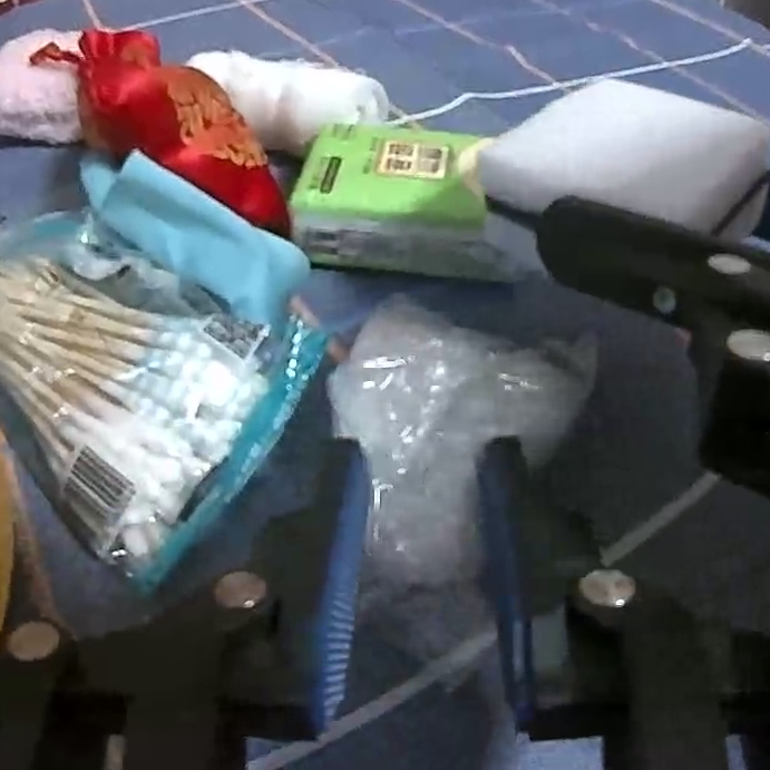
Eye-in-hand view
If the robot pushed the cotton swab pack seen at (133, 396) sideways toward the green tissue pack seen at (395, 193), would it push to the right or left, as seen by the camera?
right
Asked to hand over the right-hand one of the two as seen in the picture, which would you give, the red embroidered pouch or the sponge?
the sponge
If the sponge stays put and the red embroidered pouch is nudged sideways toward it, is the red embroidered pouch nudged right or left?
right
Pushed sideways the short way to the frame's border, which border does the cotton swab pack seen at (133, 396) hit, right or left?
left
